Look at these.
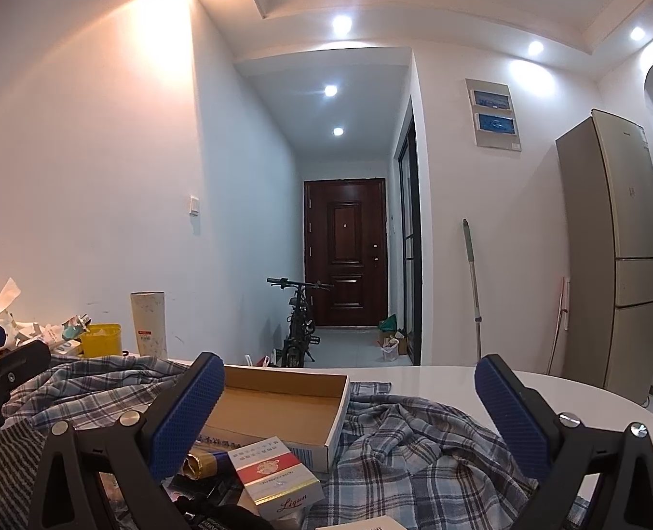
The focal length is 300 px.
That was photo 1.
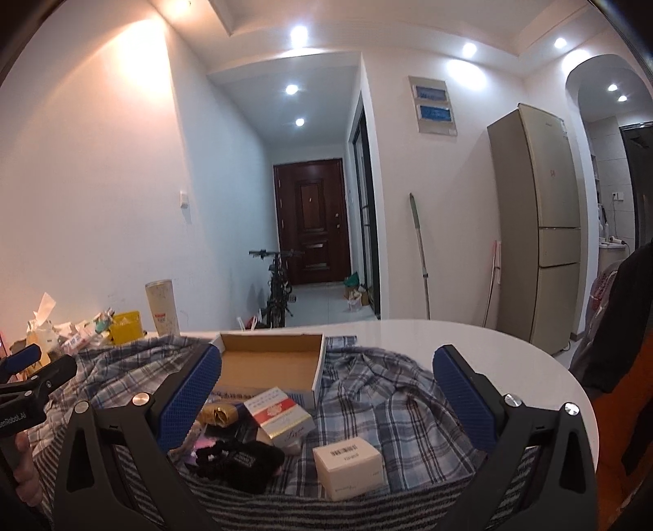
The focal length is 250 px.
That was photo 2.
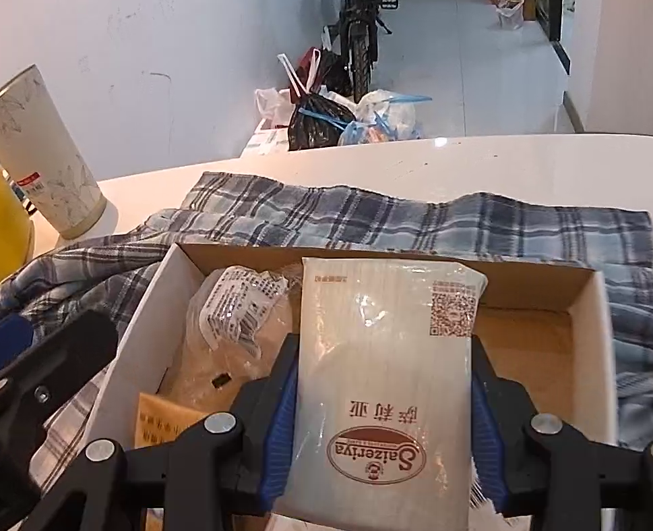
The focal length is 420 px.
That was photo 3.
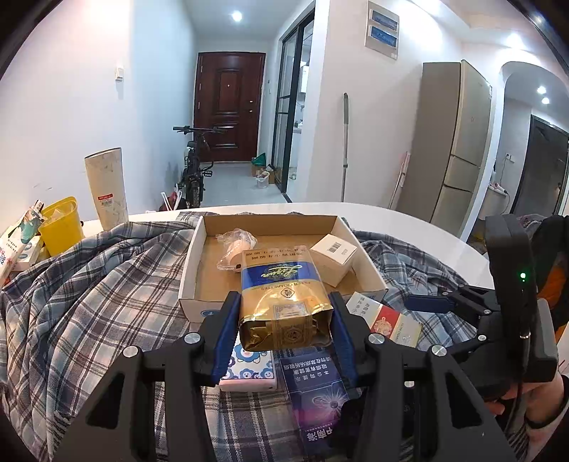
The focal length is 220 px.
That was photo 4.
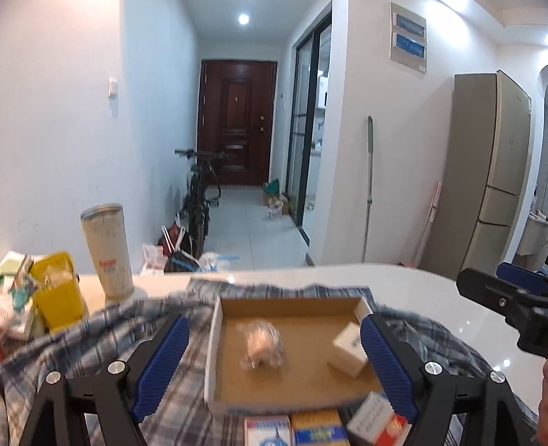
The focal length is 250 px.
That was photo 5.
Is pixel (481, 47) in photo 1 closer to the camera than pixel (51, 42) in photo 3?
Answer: no
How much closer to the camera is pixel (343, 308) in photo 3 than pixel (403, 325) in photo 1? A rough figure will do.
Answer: 3.2 metres
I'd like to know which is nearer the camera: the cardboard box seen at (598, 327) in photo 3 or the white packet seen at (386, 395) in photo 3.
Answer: the white packet
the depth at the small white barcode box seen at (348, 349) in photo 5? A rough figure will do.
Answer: around 0.3 metres
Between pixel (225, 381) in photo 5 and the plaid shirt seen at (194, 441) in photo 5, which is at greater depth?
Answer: pixel (225, 381) in photo 5
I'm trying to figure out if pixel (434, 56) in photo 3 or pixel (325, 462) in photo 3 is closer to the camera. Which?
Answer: pixel (325, 462) in photo 3
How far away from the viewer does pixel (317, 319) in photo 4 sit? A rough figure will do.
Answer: around 0.1 metres
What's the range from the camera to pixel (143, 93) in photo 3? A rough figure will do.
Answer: around 1.0 metres
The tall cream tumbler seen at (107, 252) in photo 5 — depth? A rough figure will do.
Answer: around 0.4 metres
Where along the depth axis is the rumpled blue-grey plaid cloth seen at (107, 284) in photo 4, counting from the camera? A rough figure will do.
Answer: around 0.2 metres
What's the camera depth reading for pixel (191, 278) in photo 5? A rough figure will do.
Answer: around 0.5 metres
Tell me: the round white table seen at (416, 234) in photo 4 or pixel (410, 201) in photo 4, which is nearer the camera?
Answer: the round white table seen at (416, 234) in photo 4
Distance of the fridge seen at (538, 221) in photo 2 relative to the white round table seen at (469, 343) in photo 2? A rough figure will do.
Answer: around 1.3 metres
